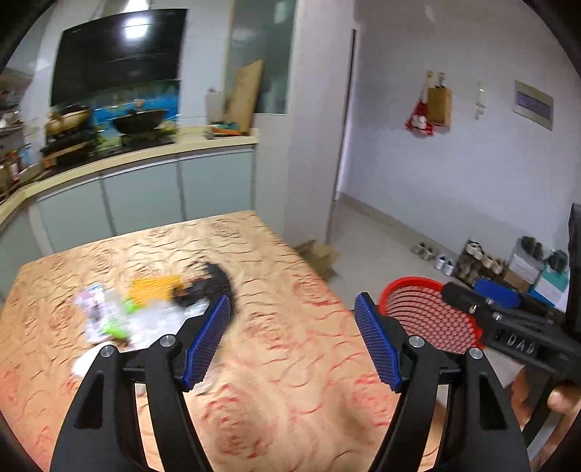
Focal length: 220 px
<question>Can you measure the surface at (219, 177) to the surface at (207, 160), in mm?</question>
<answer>111 mm</answer>
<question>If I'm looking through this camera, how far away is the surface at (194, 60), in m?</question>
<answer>0.988 m</answer>
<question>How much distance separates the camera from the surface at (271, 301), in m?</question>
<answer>0.293 m</answer>
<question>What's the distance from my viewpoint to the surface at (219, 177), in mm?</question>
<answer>1011 mm</answer>
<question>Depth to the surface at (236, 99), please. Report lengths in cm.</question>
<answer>101.0 cm</answer>
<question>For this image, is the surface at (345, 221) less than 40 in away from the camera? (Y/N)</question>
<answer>N</answer>
